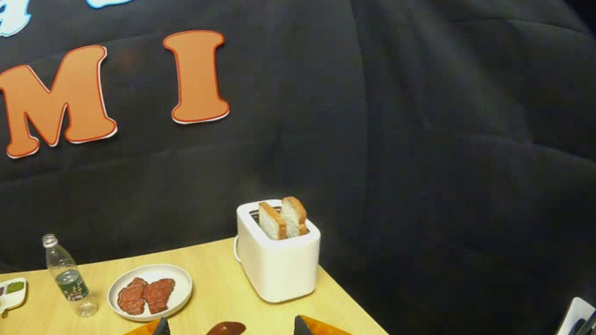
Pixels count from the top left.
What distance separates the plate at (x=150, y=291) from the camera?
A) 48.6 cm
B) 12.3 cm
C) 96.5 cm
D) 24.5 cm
A
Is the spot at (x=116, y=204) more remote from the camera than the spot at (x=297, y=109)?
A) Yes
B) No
B
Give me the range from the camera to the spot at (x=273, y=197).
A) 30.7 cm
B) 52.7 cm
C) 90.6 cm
C
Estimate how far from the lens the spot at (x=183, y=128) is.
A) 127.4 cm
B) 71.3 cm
B
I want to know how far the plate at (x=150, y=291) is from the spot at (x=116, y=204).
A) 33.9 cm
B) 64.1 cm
A
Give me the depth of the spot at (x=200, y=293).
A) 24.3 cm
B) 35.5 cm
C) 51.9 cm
C
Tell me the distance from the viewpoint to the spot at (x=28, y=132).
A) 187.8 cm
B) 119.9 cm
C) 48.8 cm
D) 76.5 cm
C
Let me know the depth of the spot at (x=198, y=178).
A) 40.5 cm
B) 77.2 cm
B
